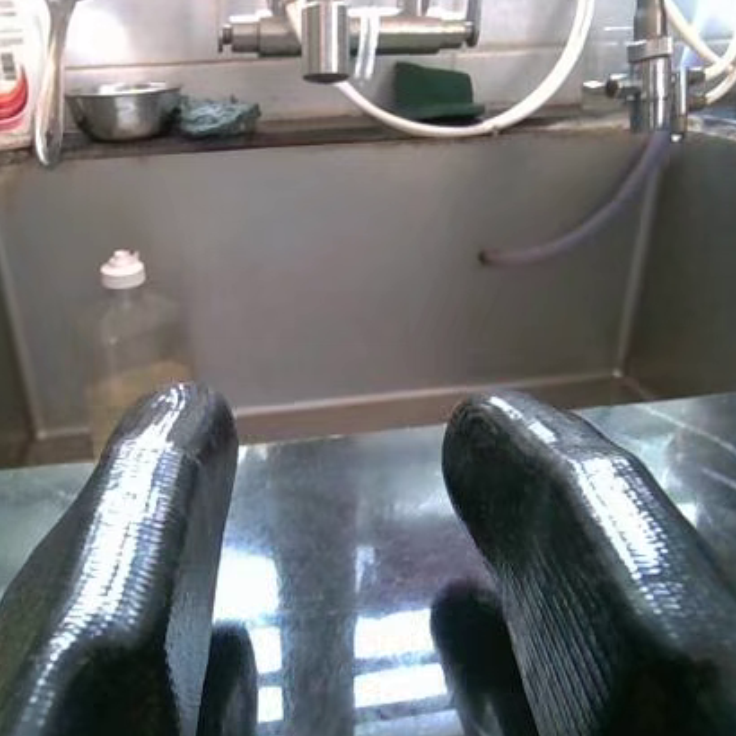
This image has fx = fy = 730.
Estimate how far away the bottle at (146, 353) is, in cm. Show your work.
Actual span ≈ 6.9 cm
Endpoints: (91, 350), (187, 356)
Apparent span = √((187 - 91)² + (356 - 350)²) = 96 px
Distance = focal length × actual span / apparent span = 730 × 6.9 / 96 = 52.5 cm
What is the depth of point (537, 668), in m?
0.075
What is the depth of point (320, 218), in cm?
54.7
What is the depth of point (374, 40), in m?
0.478
